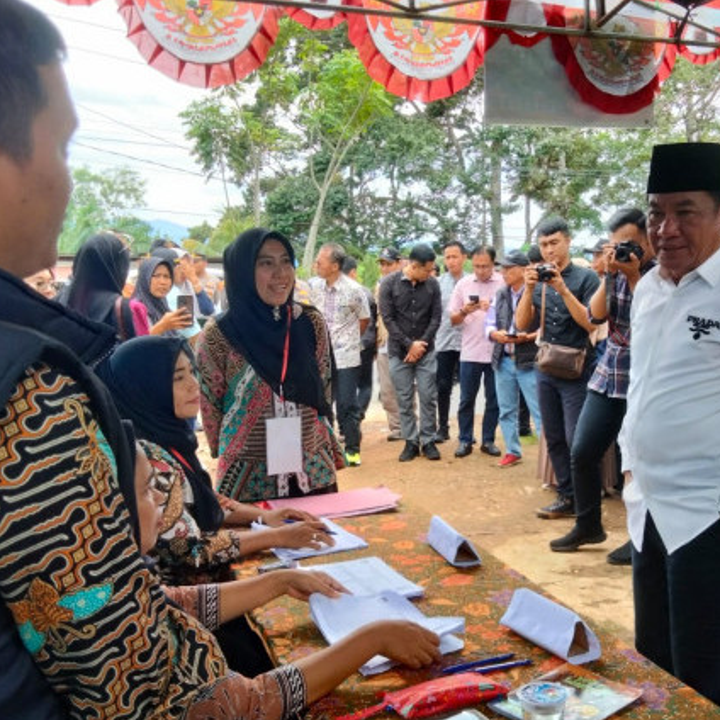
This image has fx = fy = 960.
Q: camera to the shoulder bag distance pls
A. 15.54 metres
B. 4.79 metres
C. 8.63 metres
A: B. 4.79 metres
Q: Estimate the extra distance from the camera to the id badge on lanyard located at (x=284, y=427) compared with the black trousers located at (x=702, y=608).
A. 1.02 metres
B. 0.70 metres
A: B. 0.70 metres
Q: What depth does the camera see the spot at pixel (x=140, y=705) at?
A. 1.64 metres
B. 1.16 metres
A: B. 1.16 metres
